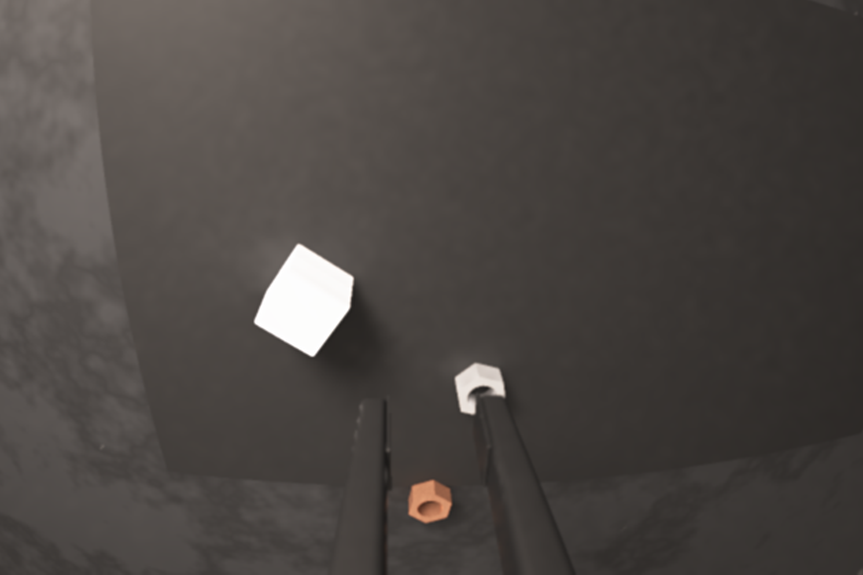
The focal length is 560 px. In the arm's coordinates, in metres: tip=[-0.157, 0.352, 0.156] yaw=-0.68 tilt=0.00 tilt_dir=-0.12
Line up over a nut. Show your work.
Nut: at (474, 379)
Spot straight below the gripper: (417, 282)
Offset right in the picture ≈ 0.023 m
Offset up in the picture ≈ -0.041 m
Picture right, in the arm's axes = (cos(yaw), sin(yaw)) = (cos(-0.68), sin(-0.68)) = (0.778, -0.629)
Picture up, in the arm's axes = (-sin(yaw), cos(yaw)) = (0.629, 0.778)
Move = offset right * picture right + offset up * picture up = 0.023 * (0.778, -0.629) + (-0.041) * (0.629, 0.778) = (-0.008, -0.046) m
Target = tip + move = (-0.157, 0.352) + (-0.008, -0.046) = (-0.165, 0.306) m
Length of the move = sqrt((-0.008)^2 + (-0.046)^2) = 0.047 m
Lined up to begin with (within 0.02 m)? 0.047 >= 0.02, so no
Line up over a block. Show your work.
Block: at (306, 301)
Spot straight below the gripper: (417, 282)
Offset right in the picture ≈ -0.041 m
Offset up in the picture ≈ 0.006 m (measured parallel to the ground, though from here the point appears below the landing spot)
Picture right, in the arm's axes = (cos(yaw), sin(yaw)) = (cos(-0.68), sin(-0.68)) = (0.778, -0.629)
Picture up, in the arm's axes = (-sin(yaw), cos(yaw)) = (0.629, 0.778)
Move = offset right * picture right + offset up * picture up = -0.041 * (0.778, -0.629) + 0.006 * (0.629, 0.778) = (-0.028, 0.030) m
Target = tip + move = (-0.157, 0.352) + (-0.028, 0.030) = (-0.185, 0.382) m
Length of the move = sqrt((-0.028)^2 + 0.030^2) = 0.041 m
Lined up to begin with (within 0.02 m)? 0.041 >= 0.02, so no
